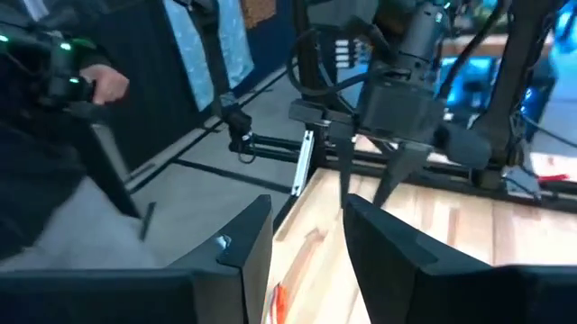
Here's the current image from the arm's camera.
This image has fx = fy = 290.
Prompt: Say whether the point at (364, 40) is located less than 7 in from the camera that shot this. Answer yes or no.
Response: No

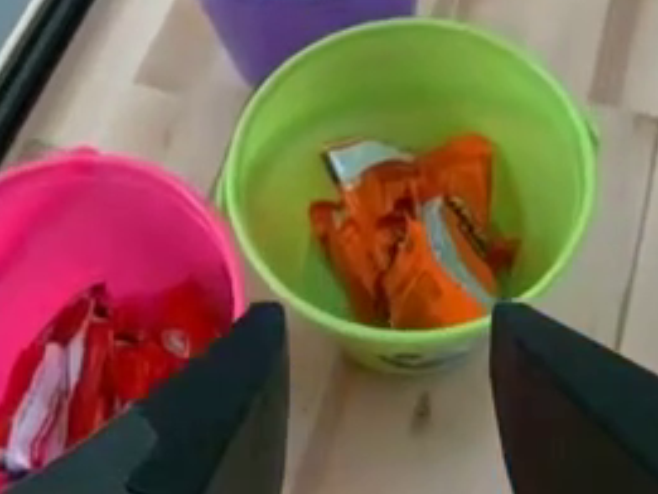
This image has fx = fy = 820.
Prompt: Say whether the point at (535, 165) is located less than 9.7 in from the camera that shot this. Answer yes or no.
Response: No

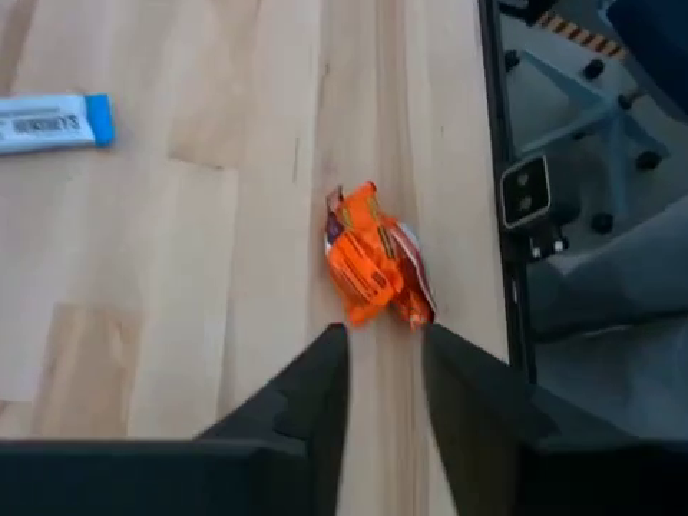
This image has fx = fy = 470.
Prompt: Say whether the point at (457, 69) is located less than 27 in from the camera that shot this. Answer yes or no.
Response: Yes

